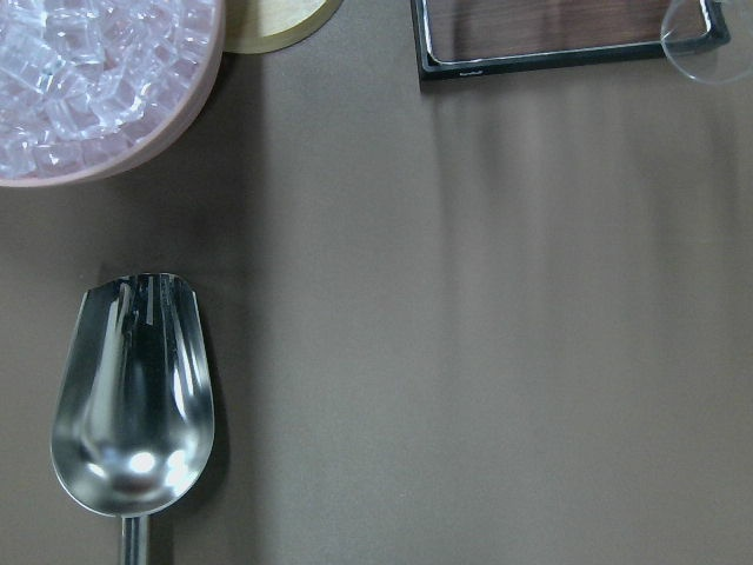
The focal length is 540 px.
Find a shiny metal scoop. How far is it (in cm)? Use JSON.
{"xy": [134, 418], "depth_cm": 33.3}
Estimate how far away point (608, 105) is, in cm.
38.1
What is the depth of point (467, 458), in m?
0.376
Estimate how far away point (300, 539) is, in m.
0.370
